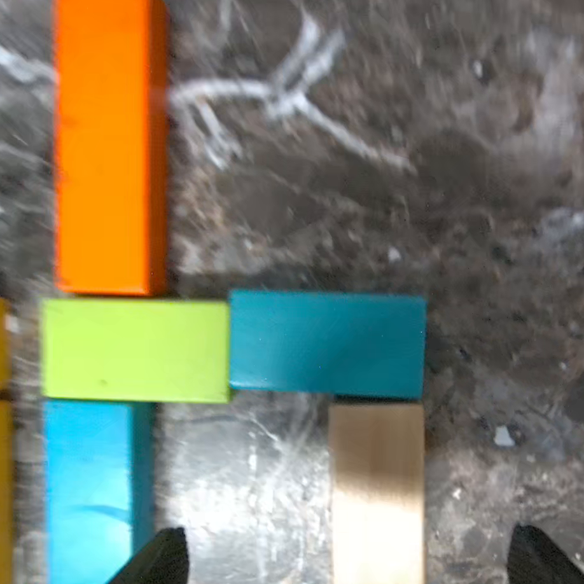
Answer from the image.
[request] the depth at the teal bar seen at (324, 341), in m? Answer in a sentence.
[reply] The teal bar seen at (324, 341) is at a depth of 0.133 m.
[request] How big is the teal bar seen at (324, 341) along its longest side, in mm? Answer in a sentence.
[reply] Taking its longest dimension, the teal bar seen at (324, 341) measures about 60 mm.
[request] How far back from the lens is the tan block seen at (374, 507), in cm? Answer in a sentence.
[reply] The camera is separated from the tan block seen at (374, 507) by 13.6 cm.
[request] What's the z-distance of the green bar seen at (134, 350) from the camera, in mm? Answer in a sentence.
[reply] The distance between the lens and the green bar seen at (134, 350) is 135 mm.
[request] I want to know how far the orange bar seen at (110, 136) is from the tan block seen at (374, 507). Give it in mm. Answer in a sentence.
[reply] The orange bar seen at (110, 136) and the tan block seen at (374, 507) sit about 136 mm from each other.
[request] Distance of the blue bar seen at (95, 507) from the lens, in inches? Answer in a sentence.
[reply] Measured from the camera, the blue bar seen at (95, 507) is 5.5 in away.
